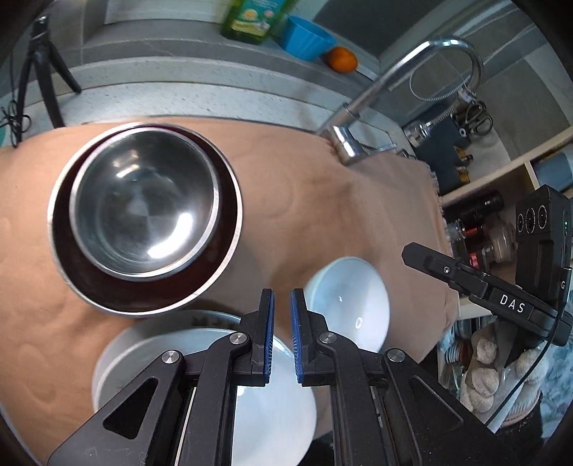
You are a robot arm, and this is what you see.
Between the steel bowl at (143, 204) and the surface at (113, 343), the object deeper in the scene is the steel bowl at (143, 204).
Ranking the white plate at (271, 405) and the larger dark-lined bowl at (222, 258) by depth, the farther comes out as the white plate.
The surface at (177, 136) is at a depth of 0.14 m.
